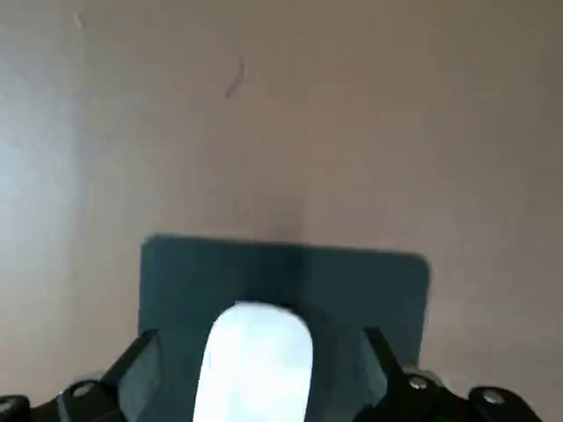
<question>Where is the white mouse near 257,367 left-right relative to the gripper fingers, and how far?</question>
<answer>left 0.4 cm</answer>
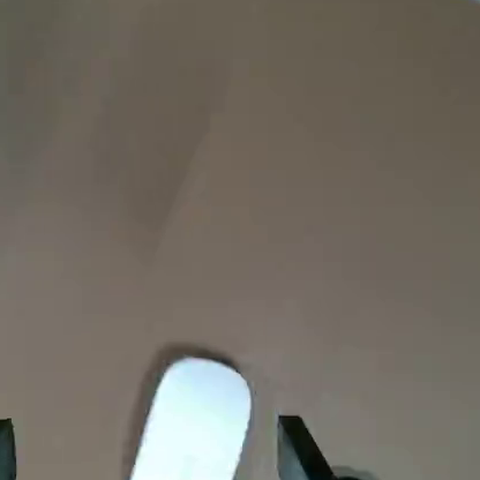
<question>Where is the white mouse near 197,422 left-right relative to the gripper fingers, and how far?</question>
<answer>right 2.2 cm</answer>
